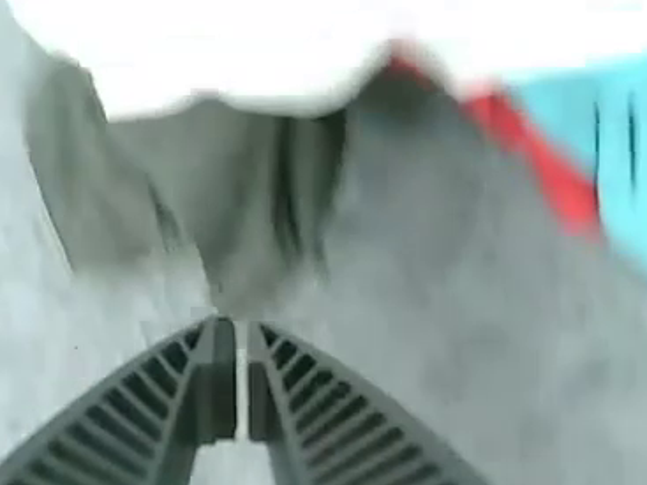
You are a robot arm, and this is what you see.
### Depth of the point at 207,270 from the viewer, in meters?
around 0.281 m

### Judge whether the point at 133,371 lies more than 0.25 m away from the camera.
no

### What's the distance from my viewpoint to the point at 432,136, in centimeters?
around 28.6 cm

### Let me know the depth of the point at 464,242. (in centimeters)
around 28.3 cm

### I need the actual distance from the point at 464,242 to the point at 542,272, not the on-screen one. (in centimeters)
around 2.8 cm

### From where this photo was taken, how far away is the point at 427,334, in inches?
around 11.1 in

